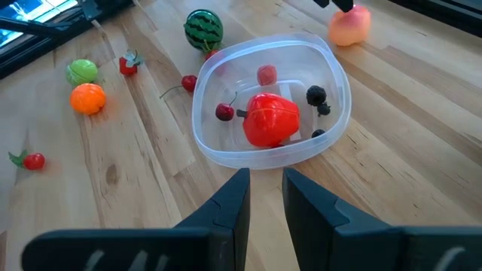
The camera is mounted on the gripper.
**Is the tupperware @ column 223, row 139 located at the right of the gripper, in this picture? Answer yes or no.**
no

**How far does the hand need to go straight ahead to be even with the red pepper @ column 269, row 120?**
154 millimeters

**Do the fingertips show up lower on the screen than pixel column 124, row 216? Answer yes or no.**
no

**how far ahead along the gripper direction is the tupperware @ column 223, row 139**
198 millimeters

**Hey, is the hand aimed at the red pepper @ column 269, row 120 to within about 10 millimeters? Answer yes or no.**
no

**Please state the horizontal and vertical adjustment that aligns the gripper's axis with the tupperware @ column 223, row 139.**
left: 42 millimeters and down: 58 millimeters

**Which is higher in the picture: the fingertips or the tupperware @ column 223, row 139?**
the tupperware @ column 223, row 139

